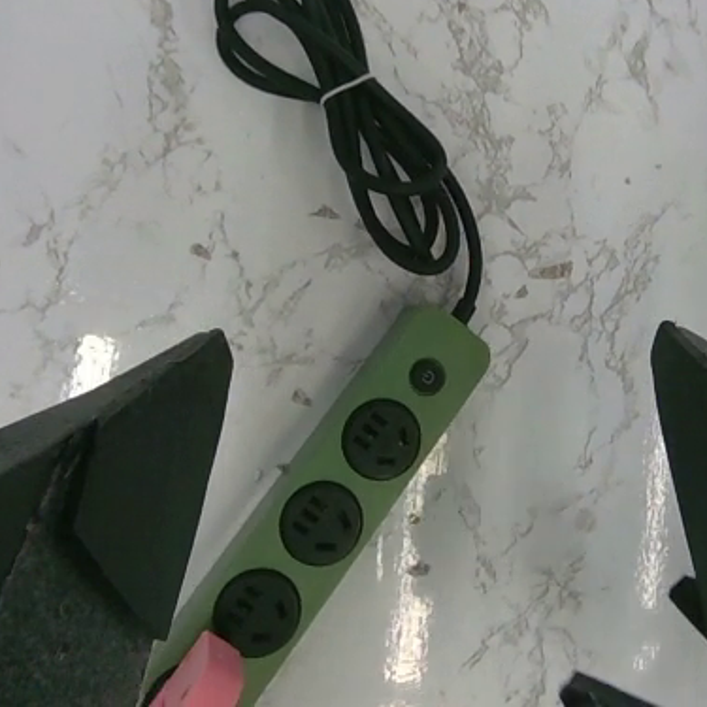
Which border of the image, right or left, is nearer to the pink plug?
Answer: Left.
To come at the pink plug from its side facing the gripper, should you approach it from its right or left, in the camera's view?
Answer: Right.
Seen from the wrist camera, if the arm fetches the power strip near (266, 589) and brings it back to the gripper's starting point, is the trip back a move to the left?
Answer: No.
